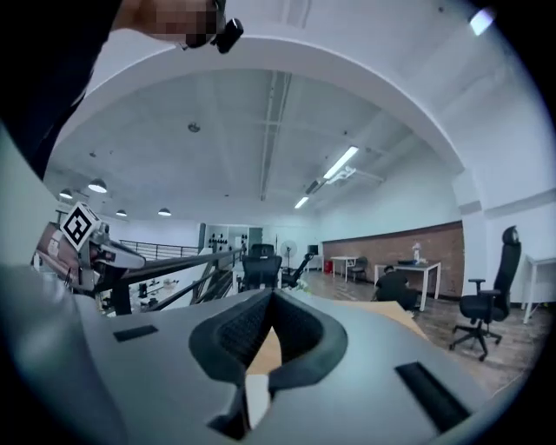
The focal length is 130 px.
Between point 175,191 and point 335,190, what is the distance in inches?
268.60

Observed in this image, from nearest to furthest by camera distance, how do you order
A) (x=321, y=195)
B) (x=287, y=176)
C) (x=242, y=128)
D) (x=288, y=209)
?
1. (x=242, y=128)
2. (x=287, y=176)
3. (x=321, y=195)
4. (x=288, y=209)

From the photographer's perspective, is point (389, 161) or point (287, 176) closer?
point (389, 161)

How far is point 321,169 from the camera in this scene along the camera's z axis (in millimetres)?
3605

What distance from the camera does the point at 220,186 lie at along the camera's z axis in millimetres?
5010

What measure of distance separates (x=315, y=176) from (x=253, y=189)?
2616 millimetres

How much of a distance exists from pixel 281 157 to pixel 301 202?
2103 mm

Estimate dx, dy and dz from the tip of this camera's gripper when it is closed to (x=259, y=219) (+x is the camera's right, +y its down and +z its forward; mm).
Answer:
(-751, -265, 5779)

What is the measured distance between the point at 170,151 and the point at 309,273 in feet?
20.666

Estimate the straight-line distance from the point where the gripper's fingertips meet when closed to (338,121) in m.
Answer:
2.952

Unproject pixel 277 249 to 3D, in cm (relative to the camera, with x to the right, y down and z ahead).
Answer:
(6.7, 112.3, 584.9)

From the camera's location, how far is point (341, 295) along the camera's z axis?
8.289 feet

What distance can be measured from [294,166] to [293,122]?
1.500 m

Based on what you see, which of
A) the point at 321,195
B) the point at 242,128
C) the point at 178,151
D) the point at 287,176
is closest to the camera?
the point at 242,128

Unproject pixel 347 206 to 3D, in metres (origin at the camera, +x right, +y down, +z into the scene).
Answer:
(2.519, -0.622, 4.248)

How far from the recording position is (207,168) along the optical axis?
12.175 feet

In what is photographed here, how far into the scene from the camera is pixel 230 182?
15.383 feet

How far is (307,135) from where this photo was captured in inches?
94.46

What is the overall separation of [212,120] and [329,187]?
12.777ft

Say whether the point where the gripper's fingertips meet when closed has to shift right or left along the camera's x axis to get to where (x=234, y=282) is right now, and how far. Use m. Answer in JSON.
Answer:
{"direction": "left", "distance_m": 0.626}

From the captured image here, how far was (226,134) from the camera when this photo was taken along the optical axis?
246.7 centimetres

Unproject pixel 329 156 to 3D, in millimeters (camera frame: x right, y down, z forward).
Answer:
(1378, -1732, 3025)

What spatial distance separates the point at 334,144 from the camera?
8.478 feet

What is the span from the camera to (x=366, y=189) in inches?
134.65

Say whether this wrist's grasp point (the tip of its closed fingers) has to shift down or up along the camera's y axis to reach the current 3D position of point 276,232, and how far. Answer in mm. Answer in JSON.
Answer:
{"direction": "down", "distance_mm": 326}

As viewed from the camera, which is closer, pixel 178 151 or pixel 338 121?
pixel 338 121

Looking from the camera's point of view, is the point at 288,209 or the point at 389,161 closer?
the point at 389,161
